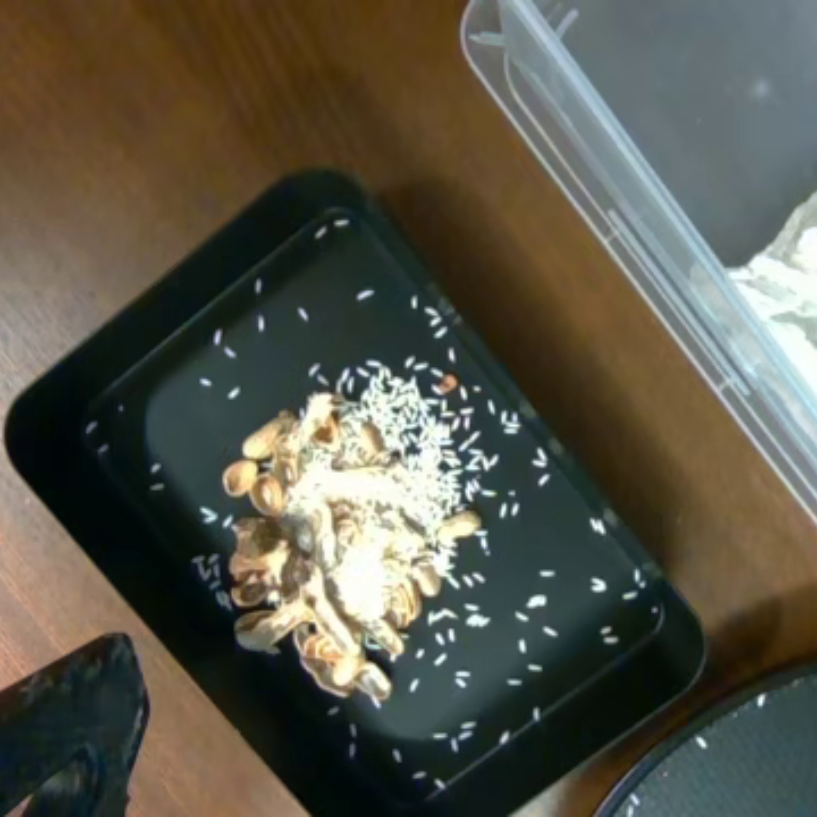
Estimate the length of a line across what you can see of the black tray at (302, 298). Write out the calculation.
Physical size ≈ 18.9 cm
Edges: (189, 669), (522, 402)
Size in the image = √((522 − 189)² + (669 − 402)²) = 427 px
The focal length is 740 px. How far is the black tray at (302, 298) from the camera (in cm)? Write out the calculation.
Distance = focal length × physical size / size in the image = 740 × 18.9 / 427 = 32.8 cm
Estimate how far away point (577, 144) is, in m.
0.321
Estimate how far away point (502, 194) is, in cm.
33.2
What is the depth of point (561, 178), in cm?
32.9
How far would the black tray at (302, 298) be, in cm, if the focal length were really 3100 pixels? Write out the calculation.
Distance = focal length × physical size / size in the image = 3100 × 18.9 / 427 = 137.2 cm
